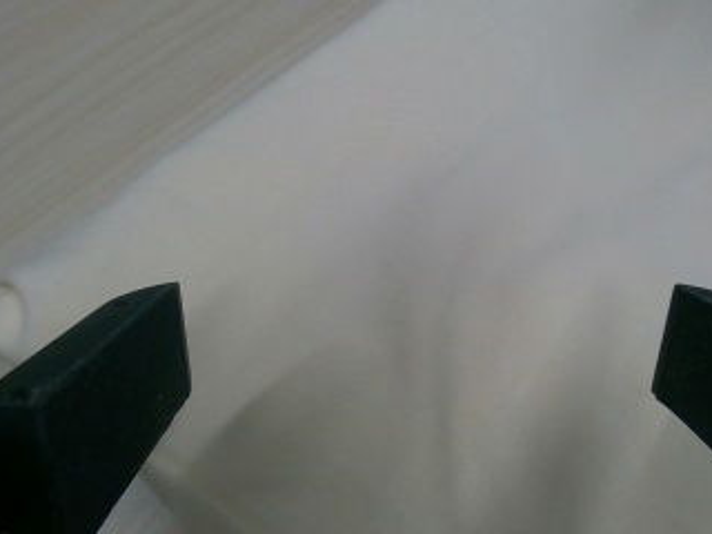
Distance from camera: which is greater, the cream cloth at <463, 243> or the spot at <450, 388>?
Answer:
the cream cloth at <463, 243>
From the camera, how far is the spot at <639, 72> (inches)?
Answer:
7.5 inches
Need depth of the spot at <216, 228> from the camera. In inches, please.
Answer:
6.4 inches
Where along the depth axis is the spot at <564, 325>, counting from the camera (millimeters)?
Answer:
140 millimeters
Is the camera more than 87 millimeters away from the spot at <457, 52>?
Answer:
yes
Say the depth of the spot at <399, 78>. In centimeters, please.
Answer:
19.3 centimeters
